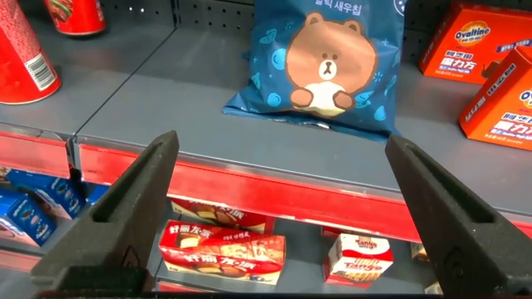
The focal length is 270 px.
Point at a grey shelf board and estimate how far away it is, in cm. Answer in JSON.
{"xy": [178, 90], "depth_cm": 34.5}
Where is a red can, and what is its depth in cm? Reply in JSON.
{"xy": [76, 15], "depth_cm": 38.7}
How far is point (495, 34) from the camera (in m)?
0.365
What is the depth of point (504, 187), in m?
0.270
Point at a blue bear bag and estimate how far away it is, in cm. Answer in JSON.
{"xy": [324, 55], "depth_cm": 25.1}
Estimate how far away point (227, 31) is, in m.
0.473
